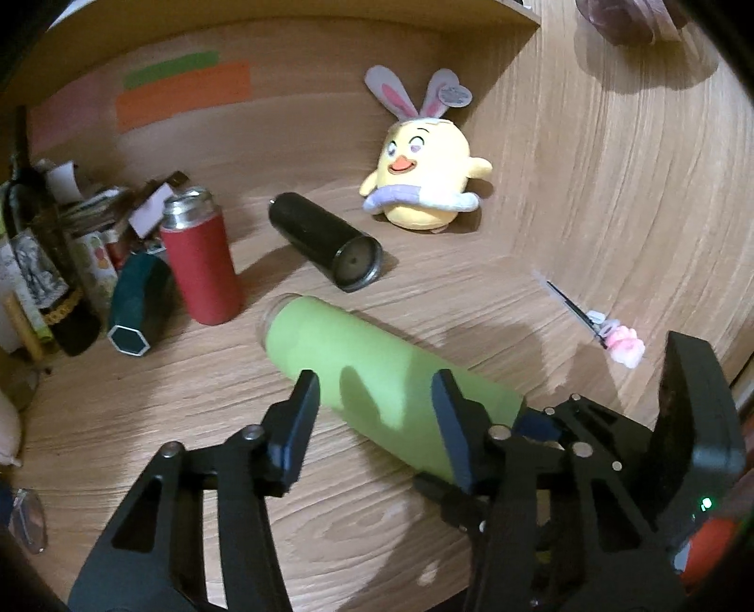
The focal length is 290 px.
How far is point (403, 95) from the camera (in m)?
0.370
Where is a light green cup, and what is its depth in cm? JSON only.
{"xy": [372, 371], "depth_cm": 15.3}
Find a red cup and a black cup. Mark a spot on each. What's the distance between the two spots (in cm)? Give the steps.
Red cup: at (200, 263), depth ≈ 21.5 cm
Black cup: at (325, 240), depth ≈ 28.4 cm
Difference across the image ≈ 10.4 cm
Depth difference = 28.4 - 21.5 = 6.9 cm
Distance = sqrt(difference across the image^2 + depth difference^2) = sqrt(10.4^2 + 6.9^2) = 12.5 cm
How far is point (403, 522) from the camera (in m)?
0.135
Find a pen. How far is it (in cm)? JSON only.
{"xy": [591, 325], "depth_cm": 27.5}
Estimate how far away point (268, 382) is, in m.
0.214
